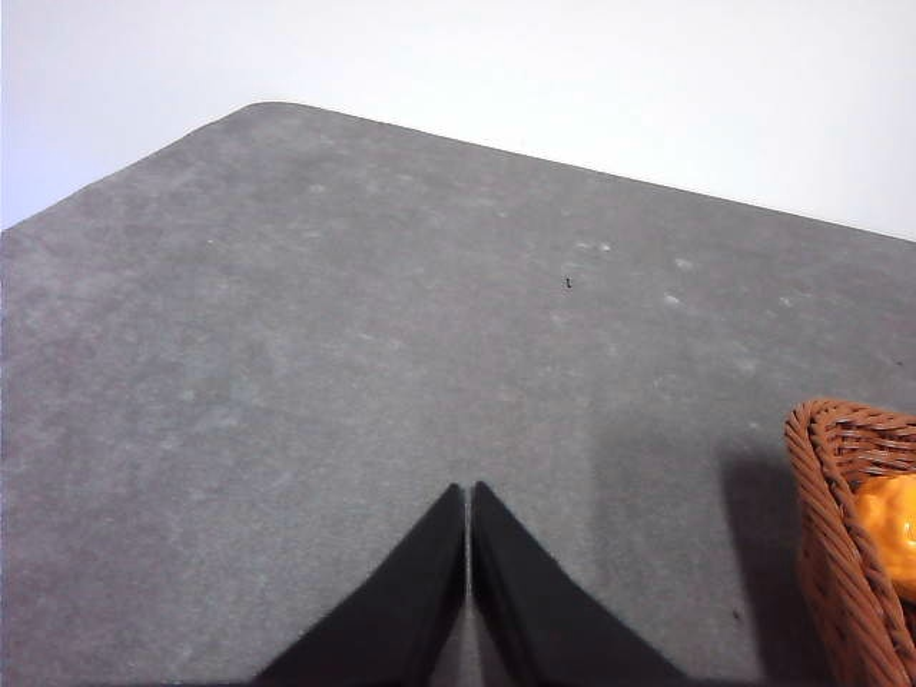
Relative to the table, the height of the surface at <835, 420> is 6.5 cm.
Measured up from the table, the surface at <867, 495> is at 5.2 cm.
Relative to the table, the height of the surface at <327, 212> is 0.0 cm.
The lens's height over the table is 21.3 cm.
